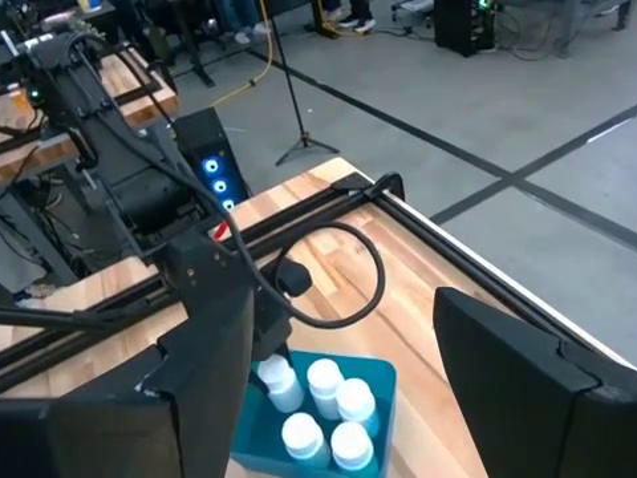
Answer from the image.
how far away is the white bottle cap near [351, 442] from the camera in this shot
41 cm

Please tell me how far I should go up or down in the gripper's own frame to center on the white bottle cap near [351, 442].
27 cm down

